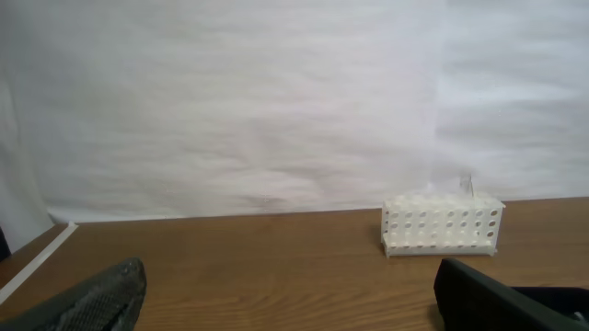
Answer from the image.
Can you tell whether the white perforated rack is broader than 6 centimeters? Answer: yes
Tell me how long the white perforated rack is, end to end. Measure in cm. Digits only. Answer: 18.5
